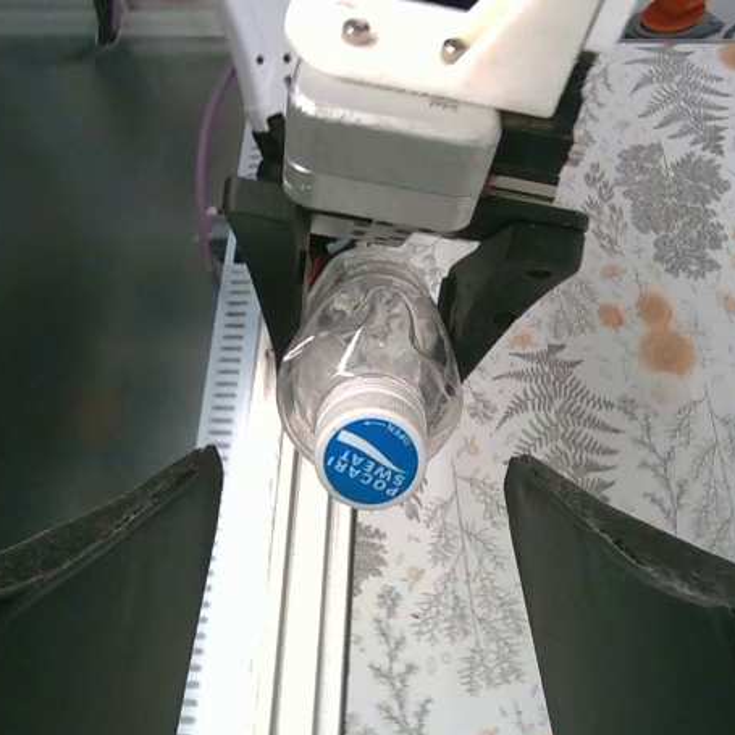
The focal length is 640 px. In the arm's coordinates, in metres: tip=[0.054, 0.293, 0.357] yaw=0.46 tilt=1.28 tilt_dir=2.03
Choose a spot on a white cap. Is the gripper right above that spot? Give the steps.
White cap: at (372, 420)
Spot straight below the gripper: (364, 482)
Error right in the image ≈ 0.002 m
Error up in the image ≈ 0.013 m
Image right, in the arm's axes = (cos(yaw), sin(yaw)) = (cos(0.46), sin(0.46)) = (0.896, 0.444)
Image up, in the arm's axes = (-sin(yaw), cos(yaw)) = (-0.444, 0.896)
Move = error right × image right + error up × image up = 0.002 × (0.896, 0.444) + 0.013 × (-0.444, 0.896) = (-0.004, 0.013) m
New position = tip + move = (0.054, 0.293) + (-0.004, 0.013) = (0.050, 0.306) m
Length of the move = √((-0.004)² + 0.013²) = 0.014 m
Lined up (within 0.02 m)? 0.014 < 0.02, so yes
